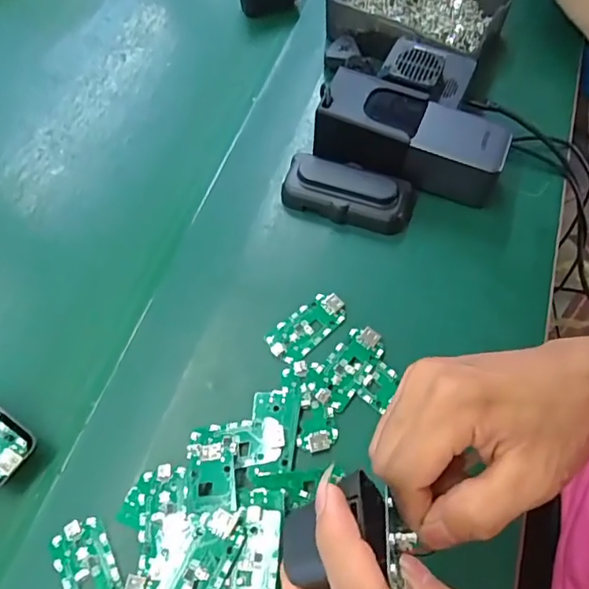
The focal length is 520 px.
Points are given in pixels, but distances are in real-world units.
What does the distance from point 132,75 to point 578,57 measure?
46.2 centimetres

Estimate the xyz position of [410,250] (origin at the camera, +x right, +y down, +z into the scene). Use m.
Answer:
(0.098, -0.036, 0.422)

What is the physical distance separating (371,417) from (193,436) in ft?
0.398

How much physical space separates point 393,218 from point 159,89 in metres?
0.286

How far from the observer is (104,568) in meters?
0.319

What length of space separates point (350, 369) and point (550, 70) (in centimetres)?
39.0

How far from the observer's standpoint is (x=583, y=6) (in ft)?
1.658

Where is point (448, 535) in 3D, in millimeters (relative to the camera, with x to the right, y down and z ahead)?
(67, 103, 215)

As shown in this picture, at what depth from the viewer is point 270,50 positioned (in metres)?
0.574

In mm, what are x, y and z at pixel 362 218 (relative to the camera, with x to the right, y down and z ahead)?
(59, -63, 427)

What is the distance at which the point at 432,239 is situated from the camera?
424mm

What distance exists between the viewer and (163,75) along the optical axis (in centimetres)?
54.8

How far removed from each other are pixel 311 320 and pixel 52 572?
228 mm

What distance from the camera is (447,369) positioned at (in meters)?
0.225

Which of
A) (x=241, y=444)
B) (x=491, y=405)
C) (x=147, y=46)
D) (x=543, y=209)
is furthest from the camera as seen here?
(x=147, y=46)

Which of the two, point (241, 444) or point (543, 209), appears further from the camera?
point (543, 209)

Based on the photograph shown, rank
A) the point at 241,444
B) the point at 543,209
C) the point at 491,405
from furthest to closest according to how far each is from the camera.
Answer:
the point at 543,209 → the point at 241,444 → the point at 491,405

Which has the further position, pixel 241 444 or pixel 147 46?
pixel 147 46

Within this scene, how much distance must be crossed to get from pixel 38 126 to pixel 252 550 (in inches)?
17.59

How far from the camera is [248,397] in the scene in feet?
1.200

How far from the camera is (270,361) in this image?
38.6 centimetres

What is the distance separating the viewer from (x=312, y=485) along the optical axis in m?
0.332
